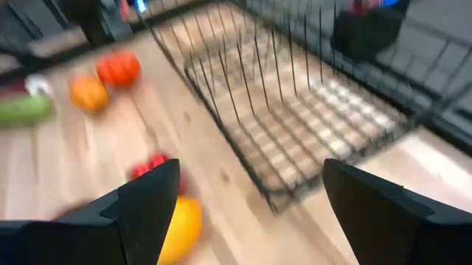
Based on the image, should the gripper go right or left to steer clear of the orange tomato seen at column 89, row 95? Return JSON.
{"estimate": "right"}

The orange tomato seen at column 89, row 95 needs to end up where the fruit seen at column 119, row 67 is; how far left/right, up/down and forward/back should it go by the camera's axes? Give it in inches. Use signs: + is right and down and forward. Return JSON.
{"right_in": 1.6, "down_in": -2.3, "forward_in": 1.0}

